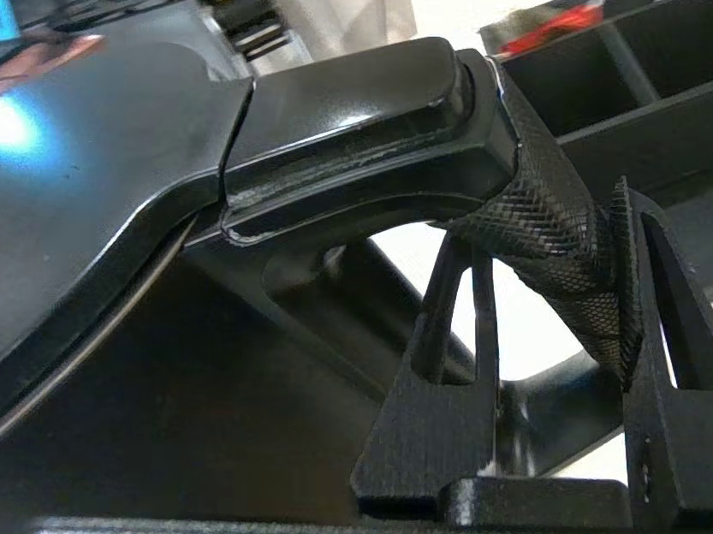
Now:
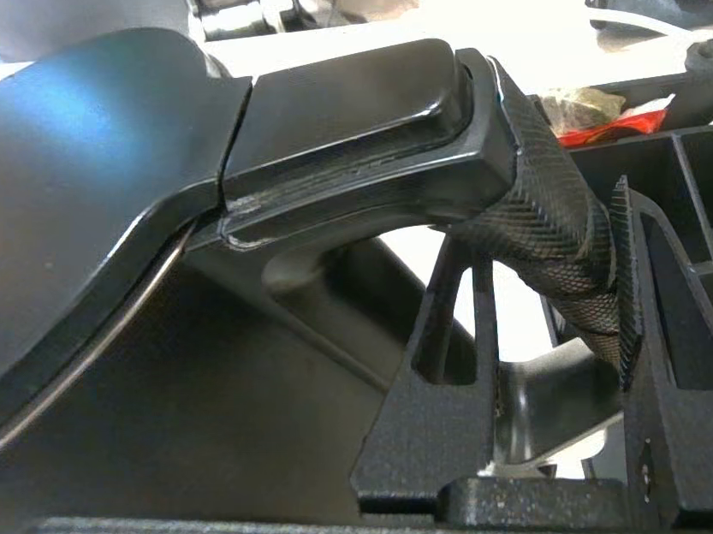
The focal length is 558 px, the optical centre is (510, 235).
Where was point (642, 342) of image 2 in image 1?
on the gripper
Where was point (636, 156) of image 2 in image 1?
[581, 49]
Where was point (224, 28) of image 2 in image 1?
hidden
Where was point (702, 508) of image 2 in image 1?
on the gripper
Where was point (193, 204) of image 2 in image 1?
on the gripper
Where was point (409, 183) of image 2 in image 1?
on the gripper
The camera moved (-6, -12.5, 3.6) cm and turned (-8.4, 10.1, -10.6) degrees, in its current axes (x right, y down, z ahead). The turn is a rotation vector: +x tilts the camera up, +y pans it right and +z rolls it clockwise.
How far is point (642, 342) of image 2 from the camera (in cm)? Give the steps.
In image 1: it moves with the camera, so can't triangulate
Depth by eye ≈ 8.8 cm
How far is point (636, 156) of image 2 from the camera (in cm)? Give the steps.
In image 1: (581, 49)
Lens distortion: small
Corrected for the turn = (581, 49) rotated by (8.4, -10.1, 10.6) degrees = (526, -36)
Disparity in y = -36 − 156 = -192 px
Pixels from centre = -36 − 235 = -271 px
Depth = (focal length × move down − pixels from centre × move ahead) ÷ disparity = (558 × (-12.5) − (-271) × 3.6) ÷ (-192) = (-6975 − (-975.6)) ÷ (-192) = -5999.4 ÷ (-192) = 31.2 cm
